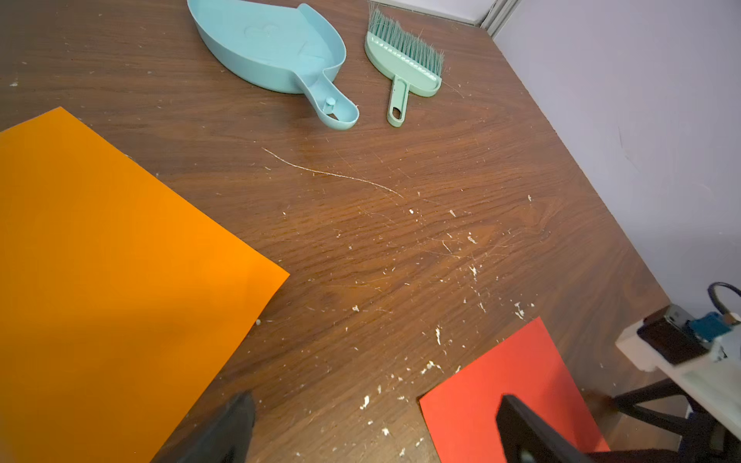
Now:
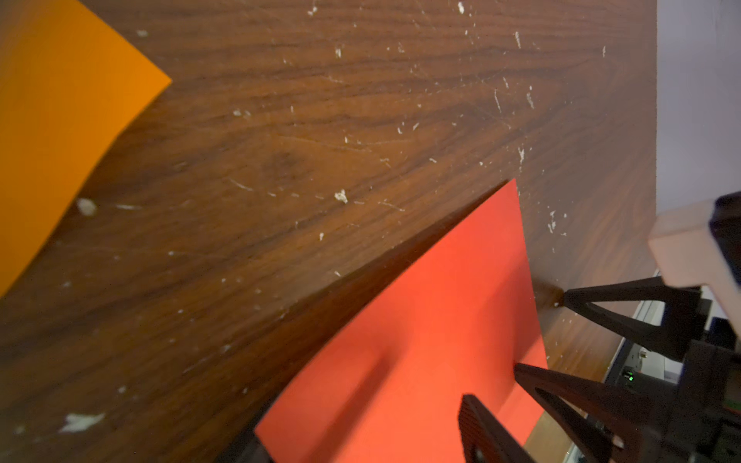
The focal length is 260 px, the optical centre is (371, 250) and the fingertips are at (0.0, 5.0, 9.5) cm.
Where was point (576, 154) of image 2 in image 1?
[528, 261]
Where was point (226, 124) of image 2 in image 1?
[305, 285]
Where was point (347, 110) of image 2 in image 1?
[356, 269]
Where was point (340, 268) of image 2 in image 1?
[357, 345]
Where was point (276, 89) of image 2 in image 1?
[324, 268]
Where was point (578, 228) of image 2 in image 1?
[553, 312]
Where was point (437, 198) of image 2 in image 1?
[413, 304]
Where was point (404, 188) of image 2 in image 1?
[391, 301]
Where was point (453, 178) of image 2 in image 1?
[422, 291]
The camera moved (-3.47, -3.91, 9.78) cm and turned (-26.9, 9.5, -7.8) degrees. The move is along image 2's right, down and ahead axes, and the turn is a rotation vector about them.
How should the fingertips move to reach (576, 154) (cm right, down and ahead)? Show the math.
Match in image 1: (528, 261)
Lens distortion: small
Without the rotation = (528, 261) rotated by (26.9, -9.5, 7.8) degrees = (488, 156)
Shift in x = 488 - 576 = -88 px
Pixels from centre = 488 - 371 = 117 px
Depth = (focal length * move right - pixels from centre * move ahead) / shift = (260 * (-3.47) - 117 * 9.78) / (-88) = (-902.2 - 1144.26) / (-88) = -2046.46 / (-88) = 23.3 cm
Right of the camera: about 18.4 cm
Down from the camera: about -8.1 cm
From the fingertips = (right, down, depth) - fingertips = (18.4, -8.1, 23.3) - (0.0, 5.0, 9.5) = (18.4, -13.1, 13.8) cm
Between the fingers? no
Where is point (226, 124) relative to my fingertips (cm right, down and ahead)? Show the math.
Match in image 1: (305, 285)
Lens distortion: small
Without the rotation = (305, 285) rotated by (26.9, -9.5, 7.8) degrees = (255, 143)
Shift in x = 255 - 226 = 29 px
Pixels from centre = 255 - 371 = -116 px
Depth = (focal length * move right - pixels from centre * move ahead) / shift = (260 * (-3.47) - (-116) * 9.78) / 29 = (-902.2 - (-1134.48)) / 29 = 232.28 / 29 = 8.0 cm
Right of the camera: about -4.5 cm
Down from the camera: about -3.7 cm
From the fingertips = (right, down, depth) - fingertips = (-4.5, -3.7, 8.0) - (0.0, 5.0, 9.5) = (-4.5, -8.7, -1.5) cm
Between the fingers? no
